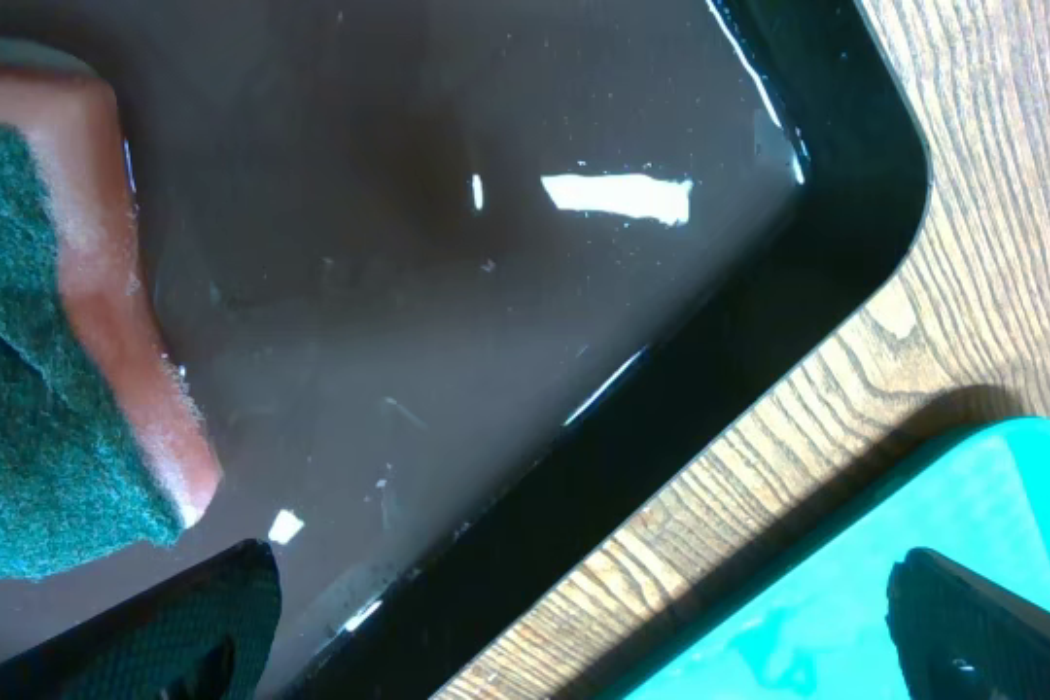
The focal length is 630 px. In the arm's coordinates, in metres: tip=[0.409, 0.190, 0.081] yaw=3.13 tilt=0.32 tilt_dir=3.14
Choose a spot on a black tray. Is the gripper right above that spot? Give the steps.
Black tray: at (543, 350)
Going straight down, the gripper lands at: (482, 346)
Offset right in the picture: about 0.016 m
Offset up in the picture: about -0.004 m
Picture right, in the arm's axes = (cos(yaw), sin(yaw)) = (cos(3.13), sin(3.13)) = (-1.000, 0.012)
Picture up, in the arm's axes = (-sin(yaw), cos(yaw)) = (-0.012, -1.000)
Move = offset right * picture right + offset up * picture up = 0.016 * (-1.000, 0.012) + (-0.004) * (-0.012, -1.000) = (-0.016, 0.004) m
Goal = tip + move = (0.409, 0.190) + (-0.016, 0.004) = (0.393, 0.194) m
Distance to move = sqrt((-0.016)^2 + 0.004^2) = 0.016 m
Lined up (within 0.02 m)? 0.016 < 0.02, so yes
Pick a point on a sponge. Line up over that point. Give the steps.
Sponge: at (41, 389)
Going straight down, the gripper lands at: (482, 346)
Offset right in the picture: about -0.086 m
Offset up in the picture: about 0.013 m, after correcting for the viewing angle (in raw pixels, the point is below the landing spot)
Picture right, in the arm's axes = (cos(yaw), sin(yaw)) = (cos(3.13), sin(3.13)) = (-1.000, 0.012)
Picture up, in the arm's axes = (-sin(yaw), cos(yaw)) = (-0.012, -1.000)
Move = offset right * picture right + offset up * picture up = -0.086 * (-1.000, 0.012) + 0.013 * (-0.012, -1.000) = (0.086, -0.014) m
Goal = tip + move = (0.409, 0.190) + (0.086, -0.014) = (0.495, 0.176) m
Distance to move = sqrt(0.086^2 + (-0.014)^2) = 0.087 m
Lined up before the move (within 0.02 m)? 0.087 >= 0.02, so no
